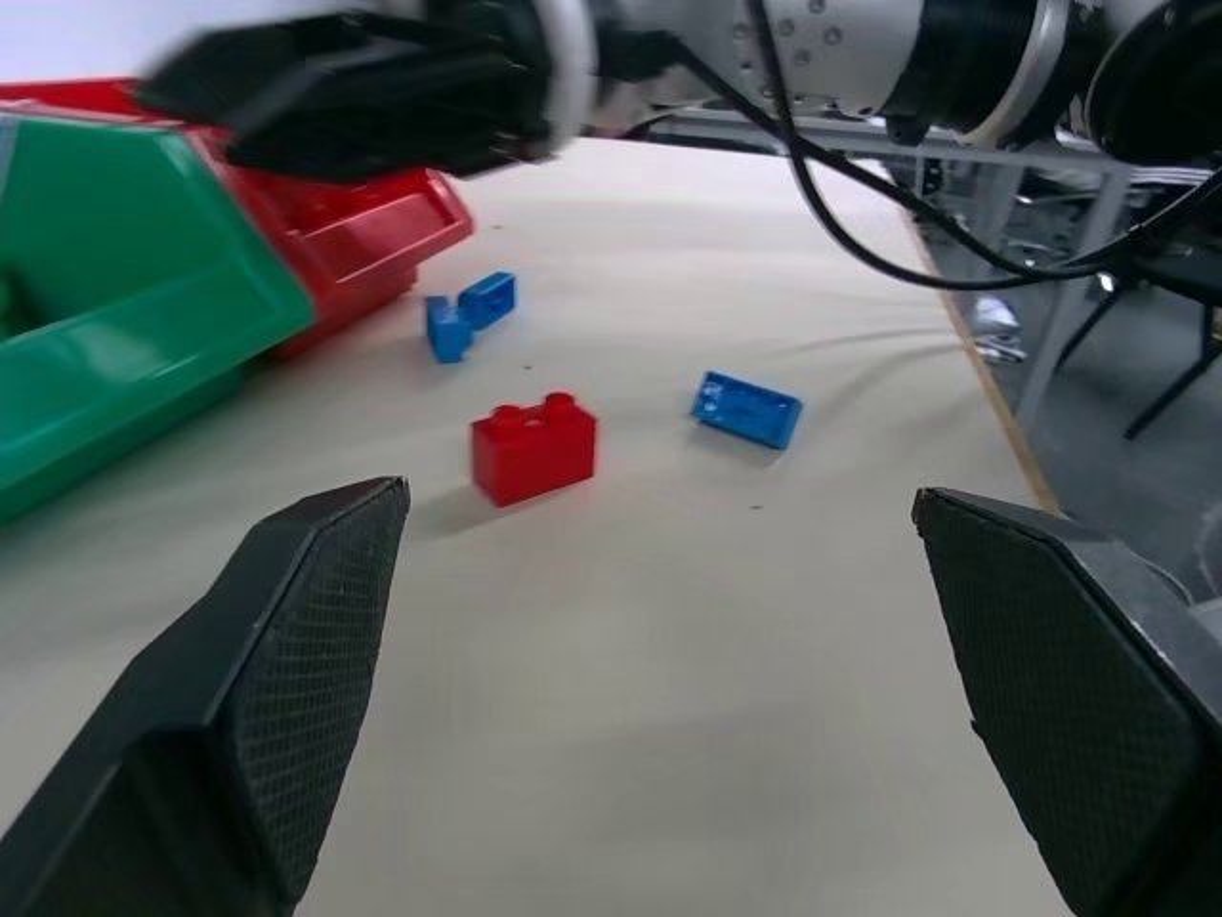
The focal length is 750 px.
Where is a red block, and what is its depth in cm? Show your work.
Position in the image: (537, 446)
Edge pixels: (472, 465), (597, 429)
Span in pixels = √((597 − 472)² + (465 − 429)²) = 130 px
True span ≈ 3.6 cm
Depth = focal length × true span ÷ span in pixels = 750 × 3.6 ÷ 130 = 20.8 cm
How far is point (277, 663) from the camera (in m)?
0.063
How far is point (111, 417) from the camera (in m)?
0.180
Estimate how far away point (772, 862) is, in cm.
12.1
